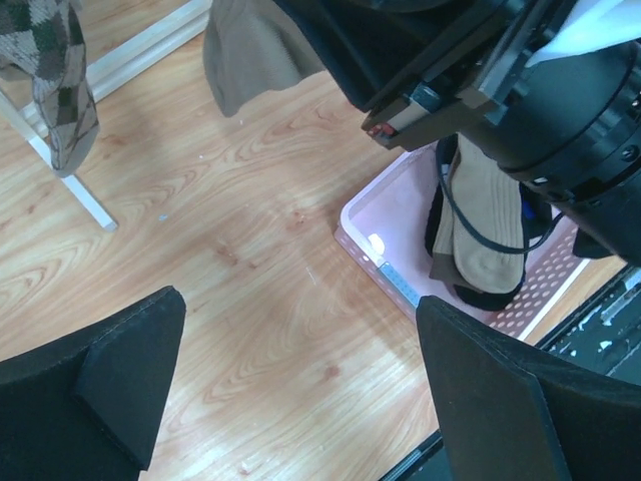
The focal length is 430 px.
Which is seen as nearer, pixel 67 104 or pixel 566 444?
pixel 566 444

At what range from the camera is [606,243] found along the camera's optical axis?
0.176m

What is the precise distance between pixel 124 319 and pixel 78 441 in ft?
0.115

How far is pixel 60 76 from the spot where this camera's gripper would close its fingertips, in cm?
19.2

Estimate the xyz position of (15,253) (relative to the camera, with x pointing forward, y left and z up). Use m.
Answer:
(0.427, 0.315, -0.013)

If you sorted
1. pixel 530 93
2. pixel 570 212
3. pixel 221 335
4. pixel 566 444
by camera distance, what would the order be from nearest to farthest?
pixel 566 444, pixel 530 93, pixel 570 212, pixel 221 335

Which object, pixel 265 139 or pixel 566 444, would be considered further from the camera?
pixel 265 139

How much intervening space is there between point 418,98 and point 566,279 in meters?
0.373

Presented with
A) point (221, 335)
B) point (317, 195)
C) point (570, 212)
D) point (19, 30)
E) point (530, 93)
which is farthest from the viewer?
point (317, 195)

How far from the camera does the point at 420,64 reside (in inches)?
5.70

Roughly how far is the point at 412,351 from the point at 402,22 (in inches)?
15.54

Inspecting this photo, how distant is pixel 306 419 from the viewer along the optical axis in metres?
0.443

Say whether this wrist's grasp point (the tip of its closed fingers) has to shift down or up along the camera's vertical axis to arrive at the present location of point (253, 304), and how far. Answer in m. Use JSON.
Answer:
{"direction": "down", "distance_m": 0.048}

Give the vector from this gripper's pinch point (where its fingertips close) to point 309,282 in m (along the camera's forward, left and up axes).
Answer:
(0.330, 0.004, -0.026)

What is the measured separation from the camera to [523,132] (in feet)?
0.497

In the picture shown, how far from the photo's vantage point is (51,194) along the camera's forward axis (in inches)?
17.63

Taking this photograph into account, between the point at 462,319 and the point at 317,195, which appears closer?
the point at 462,319

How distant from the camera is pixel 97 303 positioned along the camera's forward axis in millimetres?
431

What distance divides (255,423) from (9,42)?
0.375 metres

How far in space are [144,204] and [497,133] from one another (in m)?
0.400

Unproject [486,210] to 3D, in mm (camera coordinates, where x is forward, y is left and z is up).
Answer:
(463, -173, 31)

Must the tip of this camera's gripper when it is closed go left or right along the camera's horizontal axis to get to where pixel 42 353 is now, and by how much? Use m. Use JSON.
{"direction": "left", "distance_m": 0.050}

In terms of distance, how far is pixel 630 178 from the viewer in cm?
15.2

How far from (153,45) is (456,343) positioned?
0.514 metres

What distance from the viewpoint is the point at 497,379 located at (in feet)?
0.291

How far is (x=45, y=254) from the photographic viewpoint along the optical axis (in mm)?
433

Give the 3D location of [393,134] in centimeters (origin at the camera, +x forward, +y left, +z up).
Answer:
(18.2, -3.0, 4.4)
